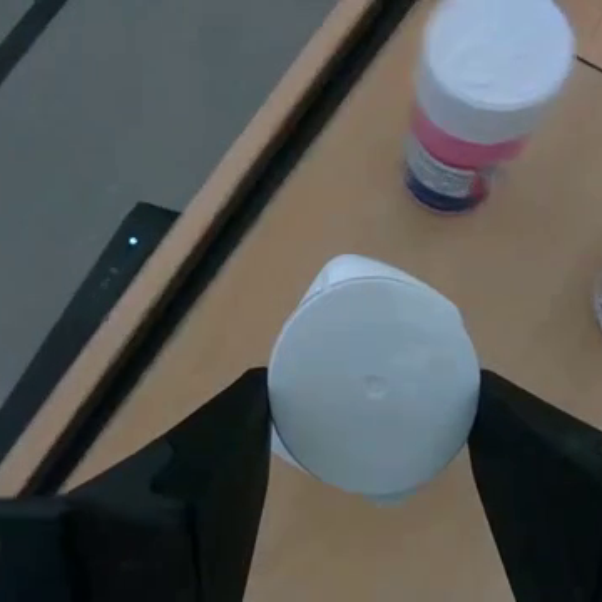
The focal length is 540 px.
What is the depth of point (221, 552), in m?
0.069
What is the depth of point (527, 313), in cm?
20.0
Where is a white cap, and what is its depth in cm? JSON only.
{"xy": [499, 42], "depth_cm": 13.4}
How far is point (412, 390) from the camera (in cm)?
9.5
